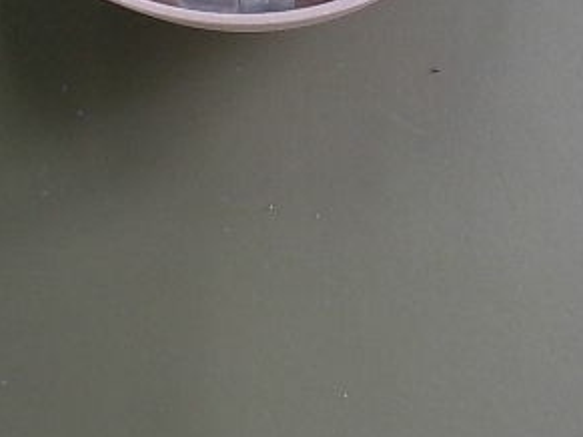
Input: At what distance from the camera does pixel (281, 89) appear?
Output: 36.5 cm
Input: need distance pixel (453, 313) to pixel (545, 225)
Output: 5.0 cm
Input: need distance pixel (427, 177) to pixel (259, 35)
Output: 8.7 cm
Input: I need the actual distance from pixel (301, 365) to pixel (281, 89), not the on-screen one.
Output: 10.8 cm
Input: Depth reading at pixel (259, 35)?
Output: 36.6 cm
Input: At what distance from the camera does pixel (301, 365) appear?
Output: 35.9 cm
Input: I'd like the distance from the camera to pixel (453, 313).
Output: 35.9 cm
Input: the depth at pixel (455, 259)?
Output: 36.0 cm
